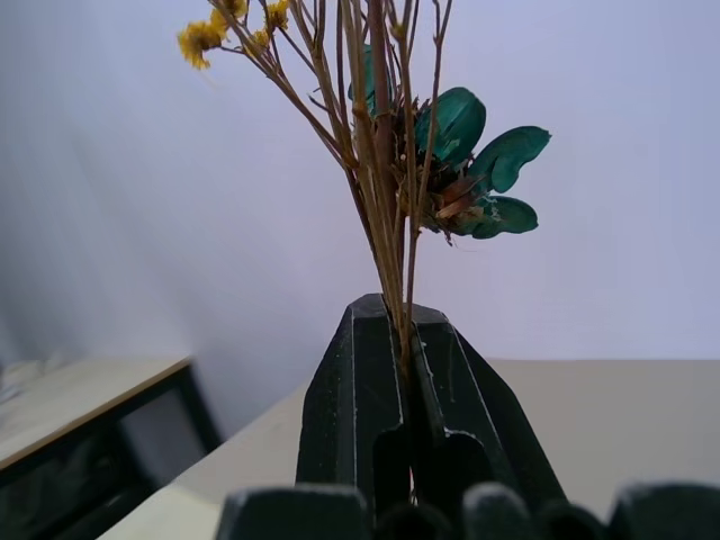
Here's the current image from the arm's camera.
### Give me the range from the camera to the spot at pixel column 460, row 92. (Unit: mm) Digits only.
101

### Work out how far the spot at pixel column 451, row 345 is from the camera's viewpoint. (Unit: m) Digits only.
0.071

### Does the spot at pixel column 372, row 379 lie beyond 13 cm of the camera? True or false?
false

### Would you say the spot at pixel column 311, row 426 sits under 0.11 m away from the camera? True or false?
true

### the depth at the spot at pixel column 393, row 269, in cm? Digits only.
8.0

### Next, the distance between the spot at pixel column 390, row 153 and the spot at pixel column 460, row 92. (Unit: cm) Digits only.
3.0

